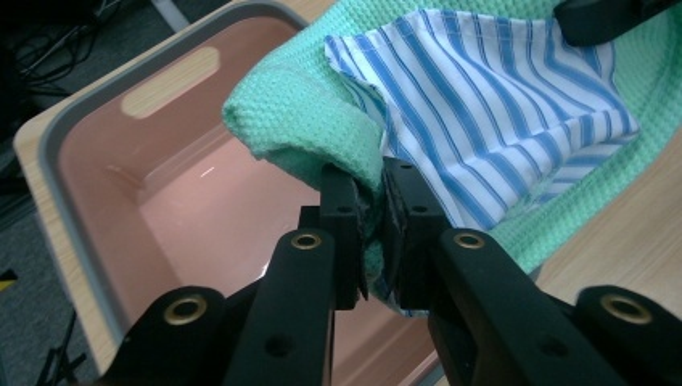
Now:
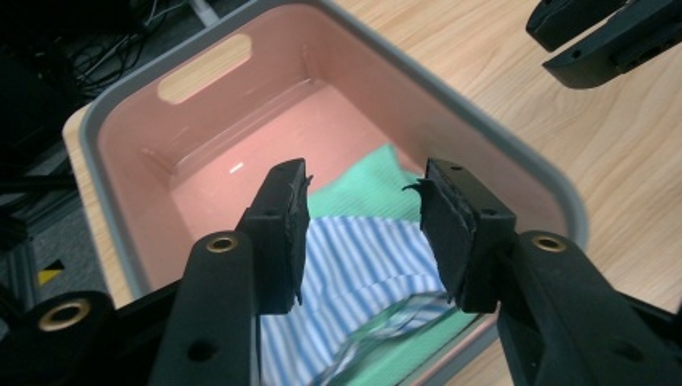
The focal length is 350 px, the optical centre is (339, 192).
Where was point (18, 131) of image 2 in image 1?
out of view
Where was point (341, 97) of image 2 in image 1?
hidden
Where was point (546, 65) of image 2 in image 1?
moved
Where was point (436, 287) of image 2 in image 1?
hidden
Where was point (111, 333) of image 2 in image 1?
on the gripper
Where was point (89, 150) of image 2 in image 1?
[51, 172]
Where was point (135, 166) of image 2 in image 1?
[101, 183]
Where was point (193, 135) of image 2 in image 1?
[161, 148]
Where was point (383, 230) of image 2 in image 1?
hidden
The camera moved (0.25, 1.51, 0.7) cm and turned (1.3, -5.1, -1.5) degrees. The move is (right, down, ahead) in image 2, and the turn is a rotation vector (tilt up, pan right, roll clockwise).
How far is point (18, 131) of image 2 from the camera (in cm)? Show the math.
Same point in image 1: out of view, so can't triangulate
Depth: about 118.7 cm
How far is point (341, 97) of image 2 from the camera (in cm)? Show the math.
Same point in image 1: hidden, so can't triangulate
Depth: about 31.3 cm
